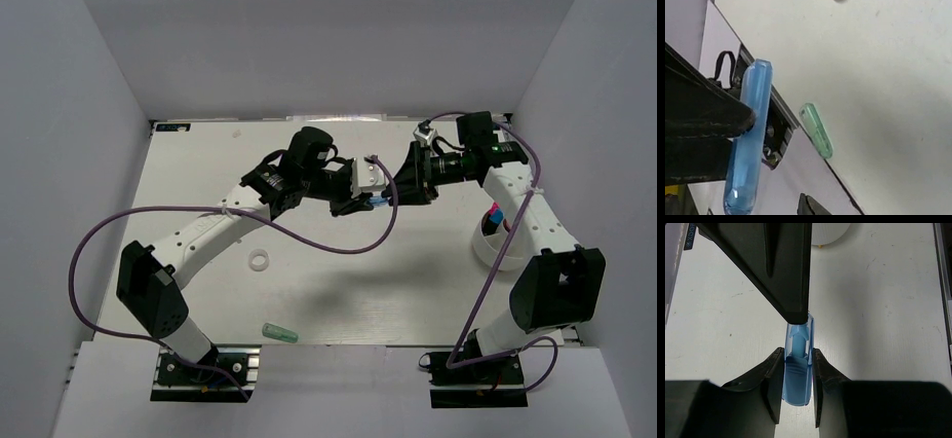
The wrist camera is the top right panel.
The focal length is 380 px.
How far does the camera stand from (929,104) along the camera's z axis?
0.386 metres

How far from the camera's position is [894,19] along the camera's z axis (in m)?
0.416

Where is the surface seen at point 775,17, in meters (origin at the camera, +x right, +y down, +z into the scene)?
(-0.054, -0.141, 0.616)

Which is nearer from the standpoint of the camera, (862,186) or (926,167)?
(926,167)

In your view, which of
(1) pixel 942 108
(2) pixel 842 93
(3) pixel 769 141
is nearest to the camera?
(1) pixel 942 108

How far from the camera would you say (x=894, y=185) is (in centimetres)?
42.8

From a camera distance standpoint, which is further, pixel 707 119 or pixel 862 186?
pixel 862 186

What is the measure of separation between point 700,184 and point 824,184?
62.4cm

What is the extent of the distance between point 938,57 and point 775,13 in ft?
1.025

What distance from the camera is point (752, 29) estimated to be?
2.251 feet

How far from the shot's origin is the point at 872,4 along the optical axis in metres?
0.441

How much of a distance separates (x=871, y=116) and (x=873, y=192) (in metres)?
0.092

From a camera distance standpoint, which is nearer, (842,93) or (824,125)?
(842,93)

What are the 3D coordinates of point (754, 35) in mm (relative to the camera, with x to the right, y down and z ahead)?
(-97, -126, 681)

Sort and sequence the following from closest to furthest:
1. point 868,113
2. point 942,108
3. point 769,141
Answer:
point 942,108 → point 868,113 → point 769,141

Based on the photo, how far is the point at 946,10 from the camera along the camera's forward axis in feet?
1.208

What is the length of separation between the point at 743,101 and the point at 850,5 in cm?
32.5

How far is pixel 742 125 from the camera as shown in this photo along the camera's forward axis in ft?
0.503

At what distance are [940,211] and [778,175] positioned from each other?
12.66 inches

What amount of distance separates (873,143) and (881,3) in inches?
6.06

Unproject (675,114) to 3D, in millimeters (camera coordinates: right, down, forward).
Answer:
(-54, 2, 150)

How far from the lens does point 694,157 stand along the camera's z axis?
0.171 m

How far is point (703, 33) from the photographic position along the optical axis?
88.8 centimetres
